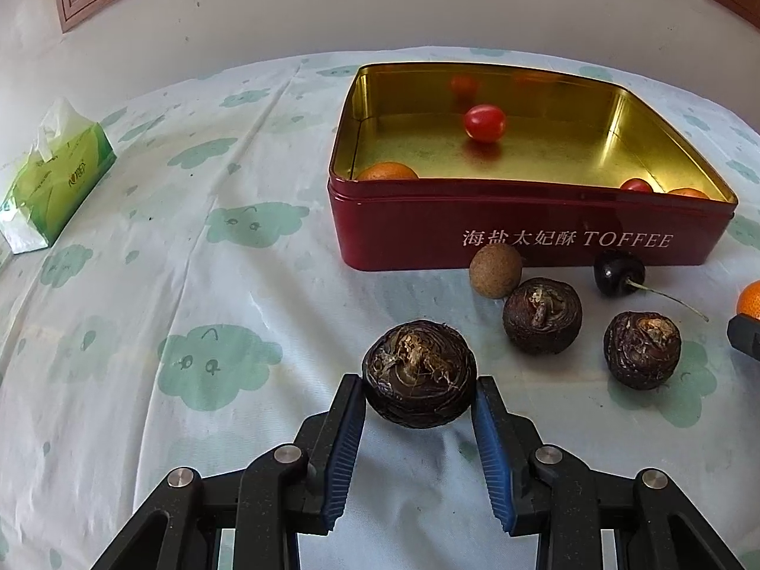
Question: If the picture loses rows of pixels from its top, does the dark brown wrinkled fruit at (419,371) outlast the red tomato at (485,122)?
[1] yes [2] no
Answer: 1

Question: Which of the tan round fruit at (495,267) or the dark brown wrinkled fruit at (419,371) leaves more empty space between itself and the bottom of the image?
[1] the dark brown wrinkled fruit [2] the tan round fruit
Answer: 2

Question: If you stood where the camera is, facing the same way, which way, left or right, would you turn your head to look straight at the tan round fruit at (495,267)?
[1] left [2] right
Answer: 2

